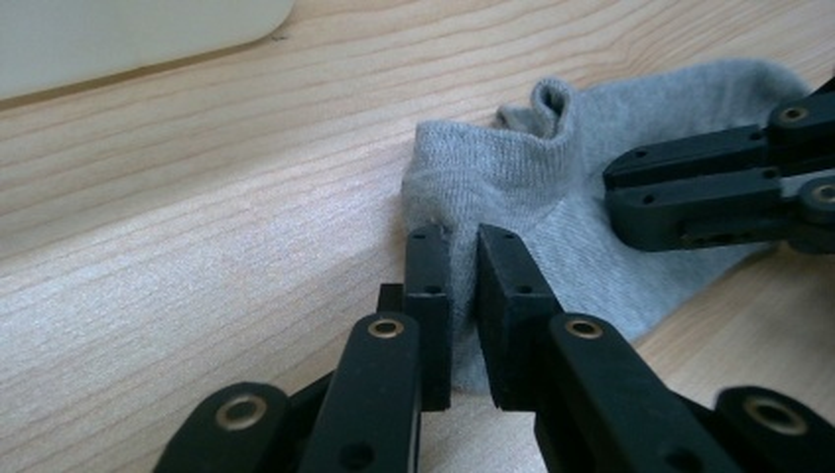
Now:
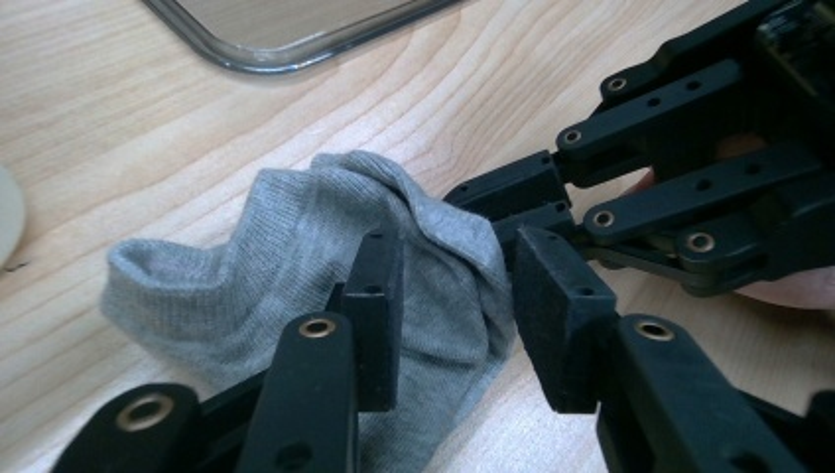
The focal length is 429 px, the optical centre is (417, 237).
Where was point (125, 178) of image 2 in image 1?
[358, 0]
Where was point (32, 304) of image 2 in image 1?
[287, 66]
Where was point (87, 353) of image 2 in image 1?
[321, 111]
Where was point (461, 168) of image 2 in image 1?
[634, 70]
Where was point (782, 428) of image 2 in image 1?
on the gripper
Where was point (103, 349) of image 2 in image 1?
[332, 112]
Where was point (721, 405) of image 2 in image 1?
on the gripper
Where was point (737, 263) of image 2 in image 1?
moved
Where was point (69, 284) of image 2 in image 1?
[313, 61]
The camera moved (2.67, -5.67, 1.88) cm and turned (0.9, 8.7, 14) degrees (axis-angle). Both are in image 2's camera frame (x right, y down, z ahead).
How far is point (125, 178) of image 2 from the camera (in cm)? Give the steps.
Same point in image 1: (358, 0)
Lens distortion: small
Without the rotation = (358, 0) rotated by (-0.9, -8.7, -14) degrees = (233, 29)
Shift in y = 29 - 178 = -149 px
Pixels from centre = 29 - 237 = -208 px
Depth = (focal length × move down - pixels from centre × move ahead) / shift = (429 × (-5.67) - (-208) × 1.88) / (-149) = (-2432.43 - (-391.04)) / (-149) = -2041.39 / (-149) = 13.7 cm
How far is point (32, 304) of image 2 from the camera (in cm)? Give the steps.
Same point in image 1: (287, 66)
Lens distortion: small
Without the rotation = (287, 66) rotated by (-0.9, -8.7, -14) degrees = (173, 109)
Shift in y = 109 - 304 = -195 px
Pixels from centre = 109 - 237 = -128 px
Depth = (focal length × move down - pixels from centre × move ahead) / shift = (429 × (-5.67) - (-128) × 1.88) / (-195) = (-2432.43 - (-240.64)) / (-195) = -2191.79 / (-195) = 11.2 cm
